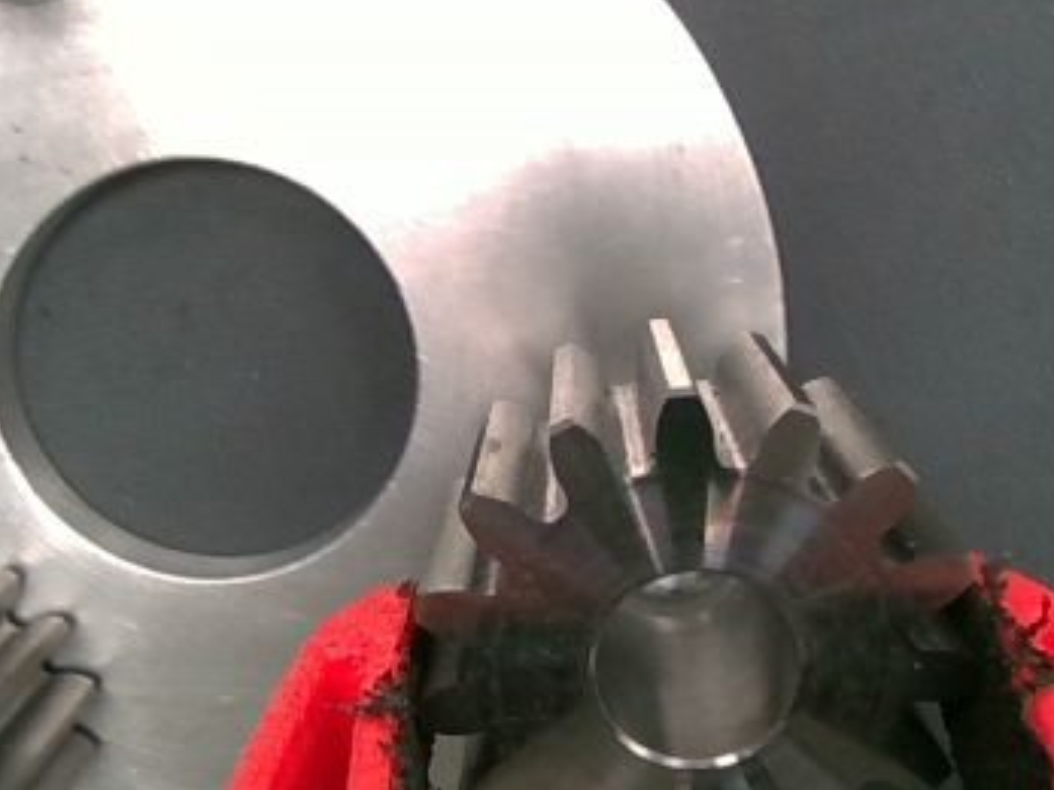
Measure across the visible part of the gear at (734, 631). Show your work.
Real span ≈ 4.0 cm
Endpoints: (432, 568), (967, 681)
Span in the image = √((967 − 432)² + (681 − 568)²) = 547 px
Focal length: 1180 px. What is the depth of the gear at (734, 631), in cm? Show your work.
Distance from the camera = focal length × real span ÷ span in the image = 1180 × 4.0 ÷ 547 = 8.6 cm
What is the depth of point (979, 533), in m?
0.151
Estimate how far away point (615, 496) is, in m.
0.086
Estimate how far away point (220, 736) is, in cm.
14.8
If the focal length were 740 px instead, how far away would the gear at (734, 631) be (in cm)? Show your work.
Distance from the camera = focal length × real span ÷ span in the image = 740 × 4.0 ÷ 547 = 5.4 cm
